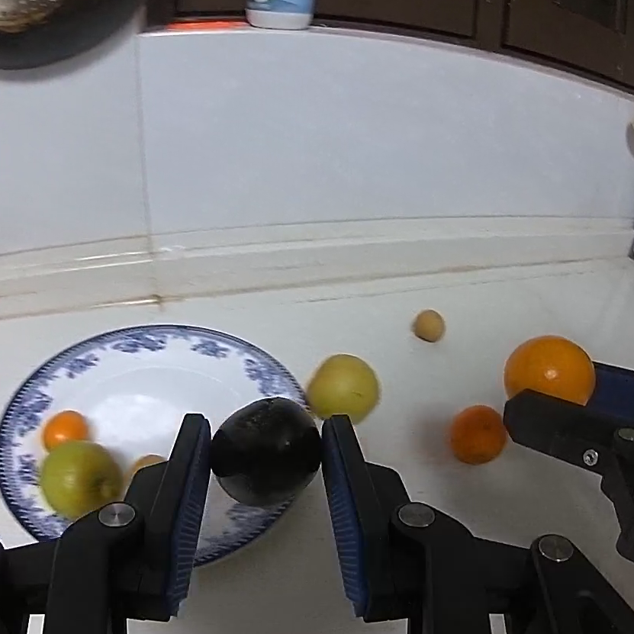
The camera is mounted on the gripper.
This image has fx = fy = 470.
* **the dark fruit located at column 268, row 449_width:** 2.8 centimeters
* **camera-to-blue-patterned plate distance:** 34.5 centimeters
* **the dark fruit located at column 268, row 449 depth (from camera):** 10.9 centimeters
